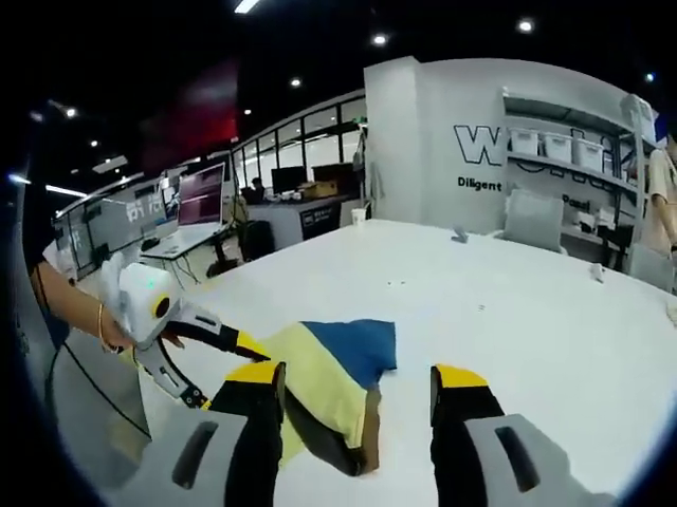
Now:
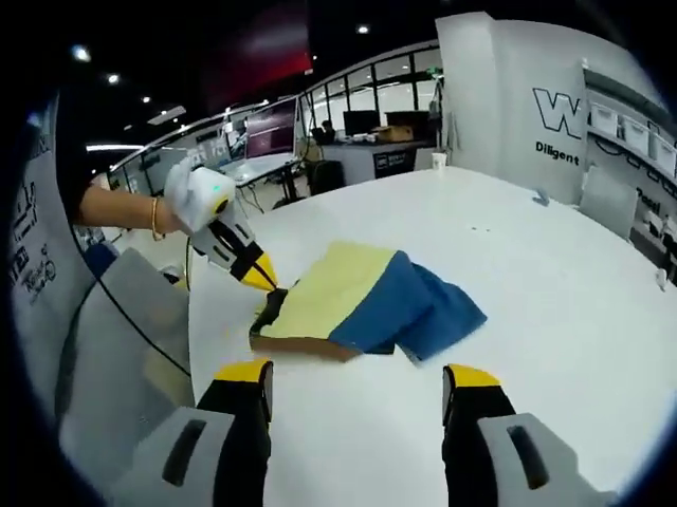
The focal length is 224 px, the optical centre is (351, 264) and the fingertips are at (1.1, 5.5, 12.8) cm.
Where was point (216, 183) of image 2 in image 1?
[150, 278]
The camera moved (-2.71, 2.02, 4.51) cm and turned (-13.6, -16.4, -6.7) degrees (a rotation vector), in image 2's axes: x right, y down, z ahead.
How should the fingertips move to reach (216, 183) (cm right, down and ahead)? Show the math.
In image 1: (150, 278)
Lens distortion: too large to triangulate
Estimated depth: about 20.0 cm
Right of the camera: about -14.7 cm
Down from the camera: about -8.8 cm
Offset = (right, down, depth) - fingertips = (-14.7, -8.8, 20.0) - (1.1, 5.5, 12.8) = (-15.8, -14.3, 7.2) cm
If I closed now, would that point be between the fingertips? no
